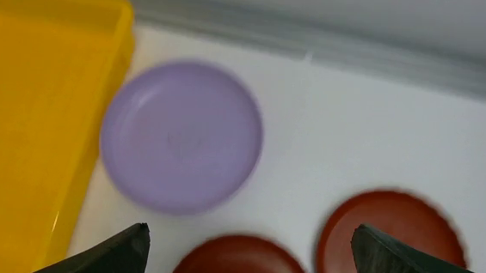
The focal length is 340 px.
Judging by the picture, is the gripper right of the lilac plate at (182, 133) or left of it?
(a) left (b) right

(b) right

Does pushing the gripper 20 centimeters ahead make its fingertips undershoot the lilac plate at (182, 133)?
(a) No (b) Yes

(b) Yes

